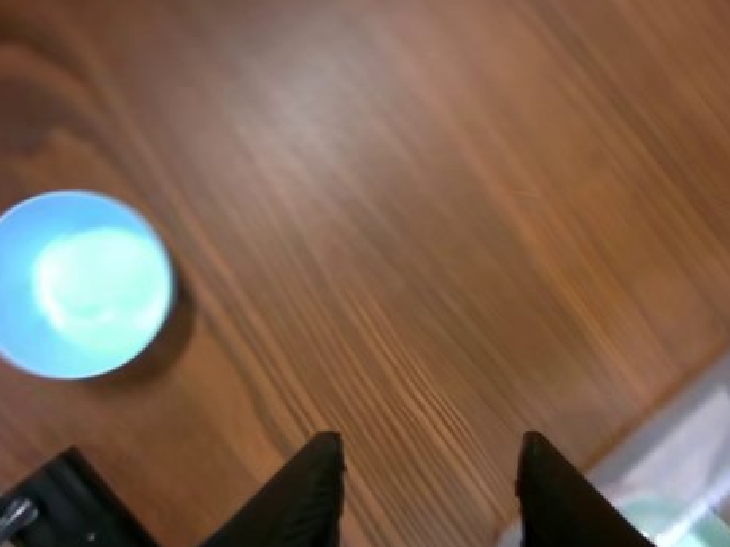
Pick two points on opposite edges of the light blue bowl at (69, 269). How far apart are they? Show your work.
Physical size ≈ 12.5 cm
Edges: (0, 217), (137, 354)
Size in the image = √((137 - 0)² + (354 - 217)²) = 194 px
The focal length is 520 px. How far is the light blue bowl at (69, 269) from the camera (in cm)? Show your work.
Depth = focal length · physical size / size in the image = 520 · 12.5 / 194 = 33.5 cm
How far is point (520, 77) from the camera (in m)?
0.416
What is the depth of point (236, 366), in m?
0.383
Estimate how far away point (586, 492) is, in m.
0.069
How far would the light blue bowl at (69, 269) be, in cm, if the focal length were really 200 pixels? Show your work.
Depth = focal length · physical size / size in the image = 200 · 12.5 / 194 = 12.9 cm
